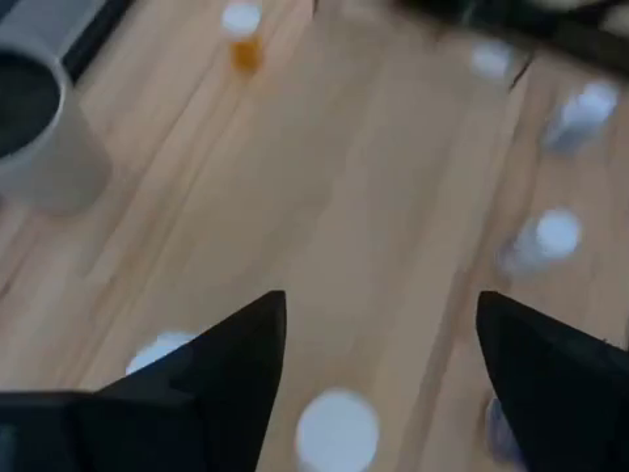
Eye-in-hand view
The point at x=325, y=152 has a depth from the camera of 0.35 m.
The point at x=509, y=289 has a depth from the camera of 0.48 m.
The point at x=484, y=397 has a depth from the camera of 0.44 m.
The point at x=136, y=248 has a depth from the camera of 0.48 m.
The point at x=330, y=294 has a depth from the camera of 0.32 m.
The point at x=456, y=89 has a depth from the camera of 0.38 m.
